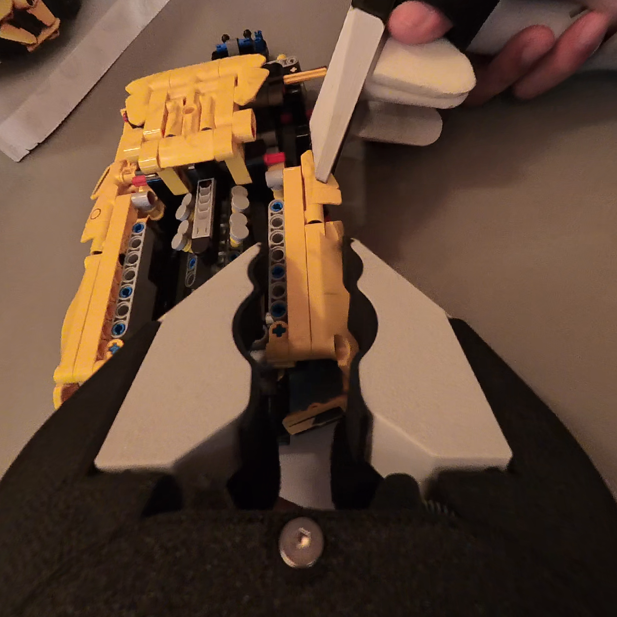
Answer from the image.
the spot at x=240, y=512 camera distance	5.6 centimeters
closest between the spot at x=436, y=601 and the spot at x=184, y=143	the spot at x=436, y=601
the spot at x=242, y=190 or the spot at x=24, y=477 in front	the spot at x=24, y=477
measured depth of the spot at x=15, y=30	24.1 centimeters
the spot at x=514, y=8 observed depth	16.3 centimeters
